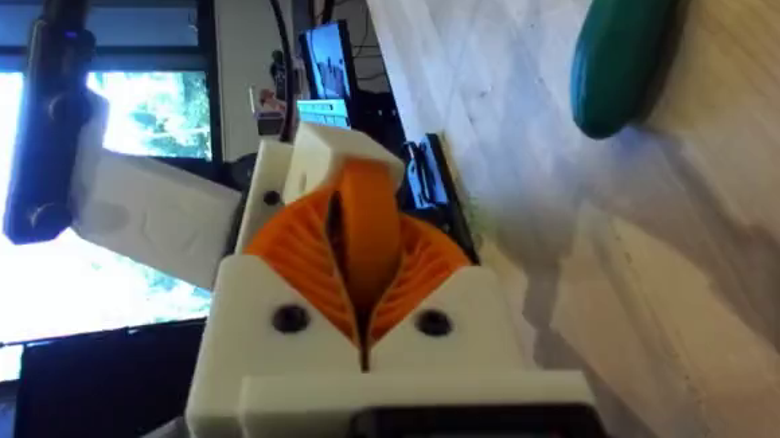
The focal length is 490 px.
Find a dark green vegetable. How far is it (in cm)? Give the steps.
Pixel: (626, 40)
Endpoints: (582, 25), (668, 57)
Apparent size = sqrt((668 - 582)**2 + (57 - 25)**2) = 92 px
True size ~ 4.0 cm
Distance = focal length * true size / apparent size = 490 * 4.0 / 92 = 21.3 cm
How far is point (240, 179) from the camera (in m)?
0.321
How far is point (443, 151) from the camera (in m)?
0.460
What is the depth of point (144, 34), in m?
2.918
